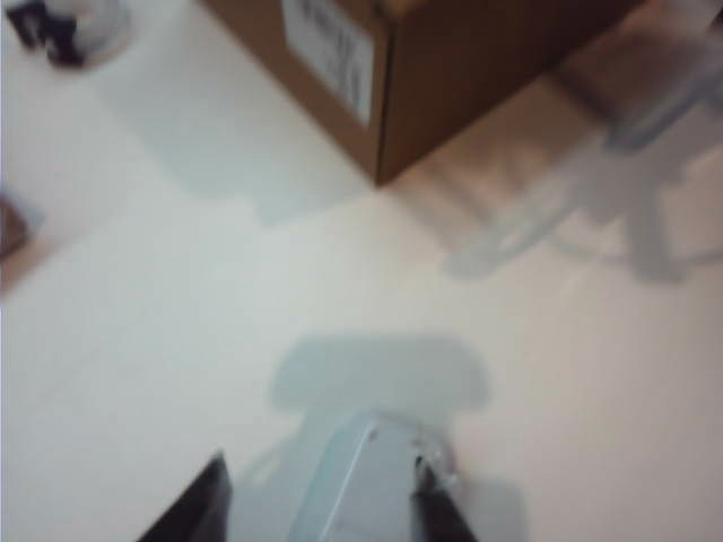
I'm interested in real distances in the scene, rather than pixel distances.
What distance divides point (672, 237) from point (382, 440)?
0.17 m

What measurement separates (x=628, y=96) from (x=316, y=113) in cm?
17.1

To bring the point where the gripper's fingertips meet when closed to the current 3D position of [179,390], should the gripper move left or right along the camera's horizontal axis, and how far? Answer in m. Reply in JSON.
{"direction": "left", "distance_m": 0.067}

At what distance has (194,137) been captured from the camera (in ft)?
0.85

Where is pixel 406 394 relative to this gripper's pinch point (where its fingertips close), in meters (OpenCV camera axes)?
(0.024, 0.012, 0.114)

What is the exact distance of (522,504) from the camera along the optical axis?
0.19 m

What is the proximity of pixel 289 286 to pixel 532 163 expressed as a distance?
5.42 inches

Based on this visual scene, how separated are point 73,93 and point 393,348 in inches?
8.38

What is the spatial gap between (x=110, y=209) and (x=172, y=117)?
5.9 cm

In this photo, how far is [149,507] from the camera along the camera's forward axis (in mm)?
186

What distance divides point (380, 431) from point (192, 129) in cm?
17.8

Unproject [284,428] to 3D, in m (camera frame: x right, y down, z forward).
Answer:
(-0.034, 0.061, 0.201)

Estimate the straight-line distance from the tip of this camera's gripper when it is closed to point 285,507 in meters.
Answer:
0.11

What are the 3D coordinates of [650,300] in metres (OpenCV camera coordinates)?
(0.126, 0.013, 0.232)

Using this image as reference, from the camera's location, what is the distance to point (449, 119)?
0.25 m

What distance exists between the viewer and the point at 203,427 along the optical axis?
0.20m

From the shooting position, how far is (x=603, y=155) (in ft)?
0.87

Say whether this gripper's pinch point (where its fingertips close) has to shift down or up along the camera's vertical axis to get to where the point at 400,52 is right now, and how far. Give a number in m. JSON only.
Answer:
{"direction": "up", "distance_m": 0.119}

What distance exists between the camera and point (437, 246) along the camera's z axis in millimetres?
239

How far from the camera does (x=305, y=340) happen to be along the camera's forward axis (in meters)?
0.22

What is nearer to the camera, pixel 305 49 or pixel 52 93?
pixel 305 49

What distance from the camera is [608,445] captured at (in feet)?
0.67

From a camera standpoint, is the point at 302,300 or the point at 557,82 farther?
the point at 557,82

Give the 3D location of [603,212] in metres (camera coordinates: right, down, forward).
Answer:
(0.113, -0.029, 0.251)
